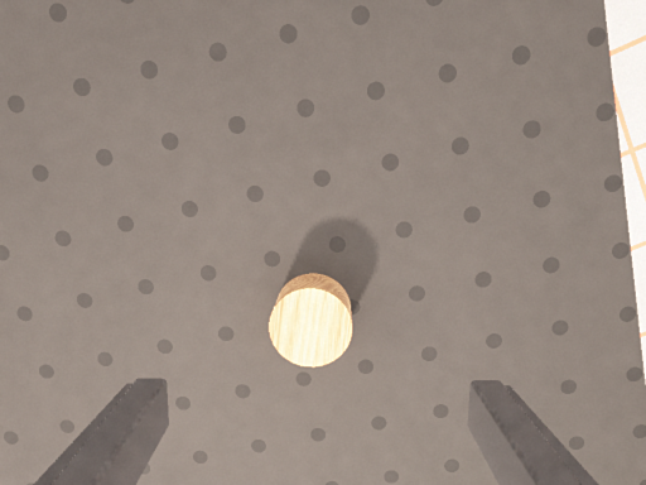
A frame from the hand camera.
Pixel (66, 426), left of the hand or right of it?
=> Left.
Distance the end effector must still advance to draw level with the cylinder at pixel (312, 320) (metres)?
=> About 0.114 metres.
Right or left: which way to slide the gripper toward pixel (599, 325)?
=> Right.
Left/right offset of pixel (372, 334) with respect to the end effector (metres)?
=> Right: 0.029 metres.
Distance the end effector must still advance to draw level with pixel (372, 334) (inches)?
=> About 5.5 inches.
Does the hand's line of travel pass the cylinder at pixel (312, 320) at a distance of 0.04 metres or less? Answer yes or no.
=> Yes.
